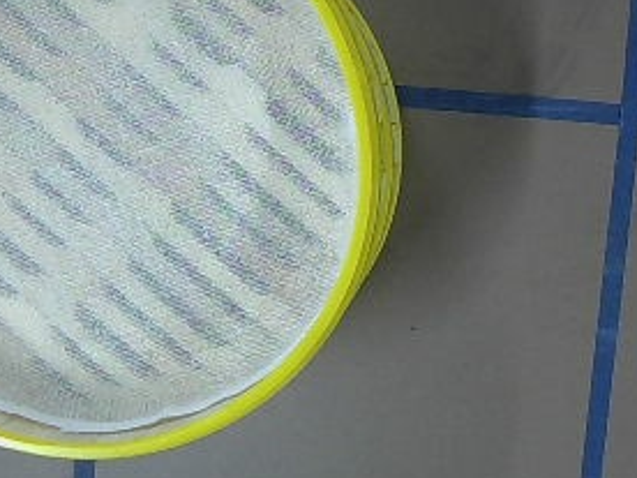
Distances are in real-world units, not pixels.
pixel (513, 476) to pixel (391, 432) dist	63 millimetres
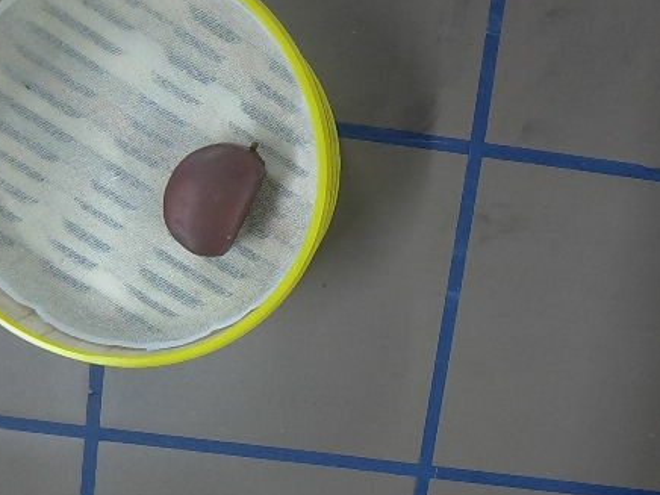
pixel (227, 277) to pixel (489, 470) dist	251 millimetres
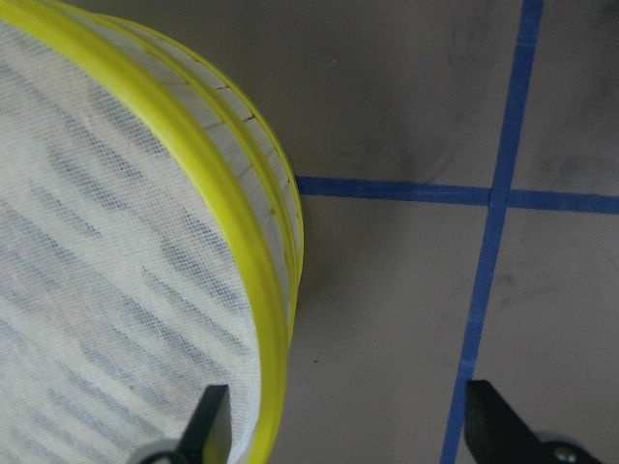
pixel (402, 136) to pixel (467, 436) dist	146 millimetres
